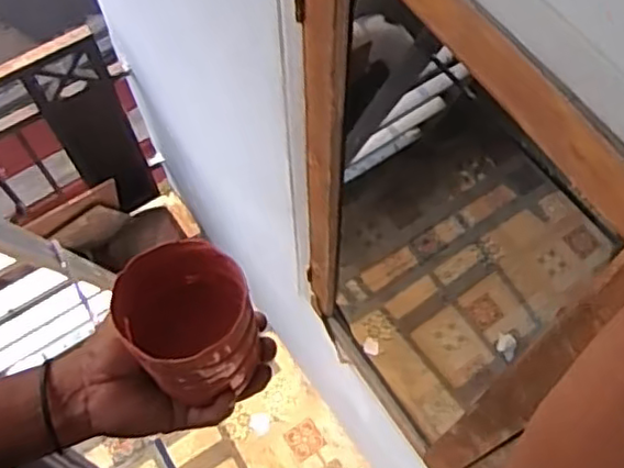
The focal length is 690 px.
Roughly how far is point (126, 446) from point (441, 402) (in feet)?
3.421

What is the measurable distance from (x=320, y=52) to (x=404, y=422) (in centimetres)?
94.7

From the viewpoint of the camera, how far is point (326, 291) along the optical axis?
146.0cm

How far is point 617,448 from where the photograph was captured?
0.273m

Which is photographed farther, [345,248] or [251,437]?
[345,248]

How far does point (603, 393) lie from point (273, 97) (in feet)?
4.585

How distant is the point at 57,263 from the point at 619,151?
3.331 feet

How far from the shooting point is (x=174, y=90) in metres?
1.676

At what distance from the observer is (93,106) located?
1.982m

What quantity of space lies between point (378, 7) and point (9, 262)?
5.361ft

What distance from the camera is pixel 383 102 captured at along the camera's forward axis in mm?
1757

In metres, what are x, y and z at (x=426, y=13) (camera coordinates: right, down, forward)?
(0.092, -0.176, 0.545)

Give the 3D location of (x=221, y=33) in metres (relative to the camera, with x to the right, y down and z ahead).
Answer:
(-0.204, -0.454, 1.568)

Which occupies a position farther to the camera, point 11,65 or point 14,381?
point 11,65

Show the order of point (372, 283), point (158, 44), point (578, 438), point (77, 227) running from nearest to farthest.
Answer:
1. point (578, 438)
2. point (158, 44)
3. point (77, 227)
4. point (372, 283)

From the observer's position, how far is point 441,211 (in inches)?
105.04

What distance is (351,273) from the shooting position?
257.3 cm

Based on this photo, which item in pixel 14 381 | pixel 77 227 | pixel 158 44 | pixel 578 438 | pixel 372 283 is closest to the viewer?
pixel 578 438

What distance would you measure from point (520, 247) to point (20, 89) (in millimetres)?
1881

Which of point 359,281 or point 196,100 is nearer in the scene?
point 196,100

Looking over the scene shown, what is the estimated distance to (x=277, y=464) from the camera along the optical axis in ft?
7.397

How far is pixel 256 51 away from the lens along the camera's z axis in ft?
5.112

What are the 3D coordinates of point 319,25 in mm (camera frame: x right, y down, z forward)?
(8, -229, 756)
